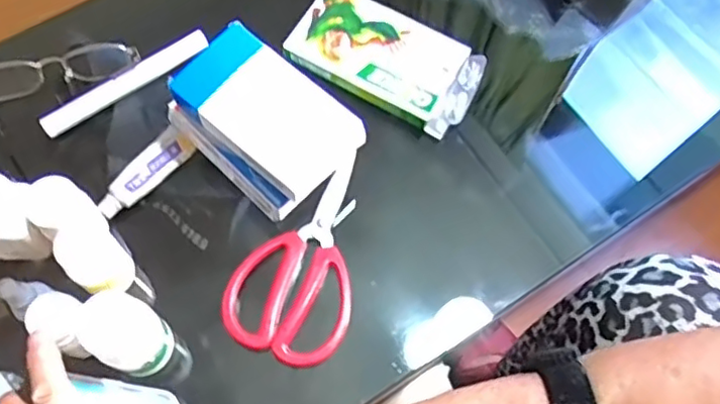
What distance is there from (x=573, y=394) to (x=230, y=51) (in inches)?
11.65

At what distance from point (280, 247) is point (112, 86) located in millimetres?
184

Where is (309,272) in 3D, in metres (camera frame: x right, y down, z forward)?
(-0.036, 0.049, 0.450)

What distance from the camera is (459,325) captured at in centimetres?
211.8

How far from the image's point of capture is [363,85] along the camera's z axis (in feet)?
1.645

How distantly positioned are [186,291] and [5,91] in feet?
1.480

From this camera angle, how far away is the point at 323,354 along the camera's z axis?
428 millimetres

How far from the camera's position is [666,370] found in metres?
0.305

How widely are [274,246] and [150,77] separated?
0.553ft

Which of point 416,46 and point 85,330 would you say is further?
point 416,46

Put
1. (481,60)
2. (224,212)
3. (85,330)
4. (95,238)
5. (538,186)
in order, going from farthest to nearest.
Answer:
1. (538,186)
2. (224,212)
3. (481,60)
4. (95,238)
5. (85,330)

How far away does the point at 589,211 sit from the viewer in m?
2.606

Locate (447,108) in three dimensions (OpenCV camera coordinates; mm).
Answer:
(65, -70, 492)

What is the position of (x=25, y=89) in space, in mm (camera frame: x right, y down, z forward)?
(-263, -89, 487)

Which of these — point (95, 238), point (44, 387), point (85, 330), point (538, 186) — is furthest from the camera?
point (538, 186)

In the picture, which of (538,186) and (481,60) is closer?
(481,60)

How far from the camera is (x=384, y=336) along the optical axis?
2757mm

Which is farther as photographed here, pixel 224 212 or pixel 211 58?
pixel 224 212

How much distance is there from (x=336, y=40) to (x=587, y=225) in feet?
7.530

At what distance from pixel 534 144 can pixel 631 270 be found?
2.173 m

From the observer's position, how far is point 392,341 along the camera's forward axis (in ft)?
9.009

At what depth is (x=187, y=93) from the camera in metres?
0.423

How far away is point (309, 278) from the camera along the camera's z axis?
449 mm
